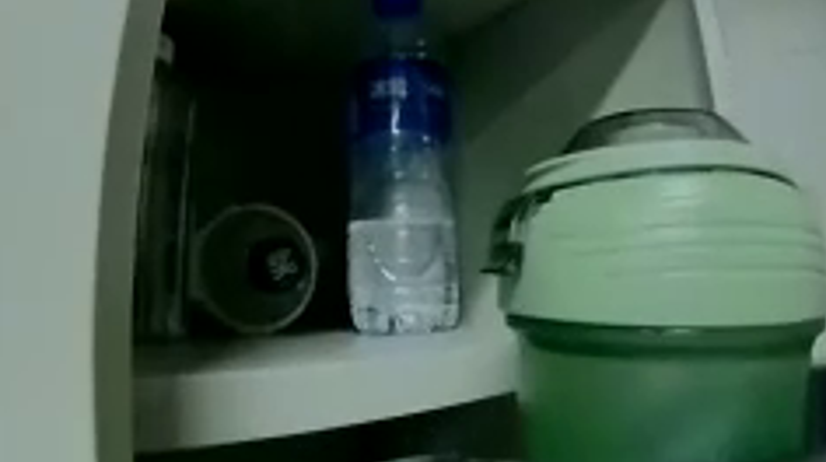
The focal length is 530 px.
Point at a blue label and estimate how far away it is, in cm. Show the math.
Location: (400, 96)
Edges: (355, 98), (449, 102)
Span in the image = sqrt((449 - 355)**2 + (102 - 98)**2) = 94 px
Actual span ~ 5.6 cm
Distance = focal length * actual span / span in the image = 530 * 5.6 / 94 = 31.6 cm
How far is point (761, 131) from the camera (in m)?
0.242
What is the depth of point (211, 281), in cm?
28.7
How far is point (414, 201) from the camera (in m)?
0.305
